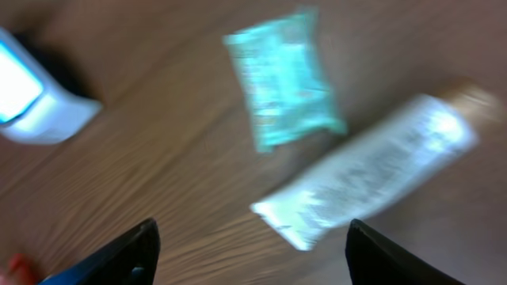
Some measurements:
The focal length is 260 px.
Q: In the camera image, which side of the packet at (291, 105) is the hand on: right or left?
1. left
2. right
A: 1
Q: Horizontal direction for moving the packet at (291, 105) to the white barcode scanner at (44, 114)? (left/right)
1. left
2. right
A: 1
